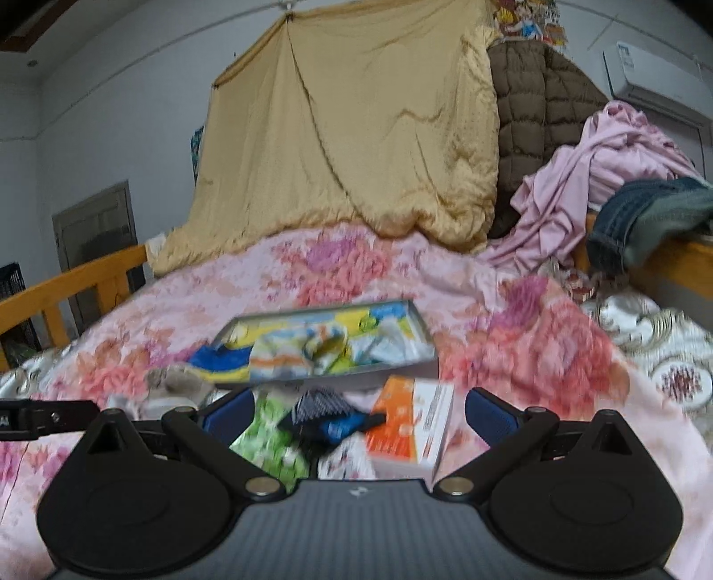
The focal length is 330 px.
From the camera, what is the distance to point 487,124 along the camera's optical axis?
28.58 inches

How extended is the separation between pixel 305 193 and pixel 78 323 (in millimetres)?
2156

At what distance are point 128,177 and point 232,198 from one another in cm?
90.7

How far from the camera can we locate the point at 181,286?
677 millimetres

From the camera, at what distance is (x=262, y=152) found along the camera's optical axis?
1.026 meters

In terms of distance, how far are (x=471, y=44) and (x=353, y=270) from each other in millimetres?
780

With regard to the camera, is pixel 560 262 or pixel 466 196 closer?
pixel 560 262

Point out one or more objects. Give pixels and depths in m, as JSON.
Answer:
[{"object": "dark striped sock", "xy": [320, 415], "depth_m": 0.279}, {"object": "green patterned cloth", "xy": [271, 437], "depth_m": 0.286}, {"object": "orange box", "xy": [414, 428], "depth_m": 0.286}]

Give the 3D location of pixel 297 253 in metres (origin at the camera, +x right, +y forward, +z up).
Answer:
(-0.167, 0.864, 0.152)

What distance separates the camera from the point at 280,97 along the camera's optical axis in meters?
1.039

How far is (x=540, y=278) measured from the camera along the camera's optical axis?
412 millimetres

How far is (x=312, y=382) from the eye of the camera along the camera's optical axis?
0.396 meters

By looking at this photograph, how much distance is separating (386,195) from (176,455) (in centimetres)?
89.5

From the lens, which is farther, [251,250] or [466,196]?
[251,250]

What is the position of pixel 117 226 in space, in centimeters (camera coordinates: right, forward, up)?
(-139.8, 148.3, 48.2)

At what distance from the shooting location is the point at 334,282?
0.768 metres

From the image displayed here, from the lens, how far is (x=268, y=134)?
102.0 cm

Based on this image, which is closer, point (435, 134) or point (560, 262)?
point (560, 262)
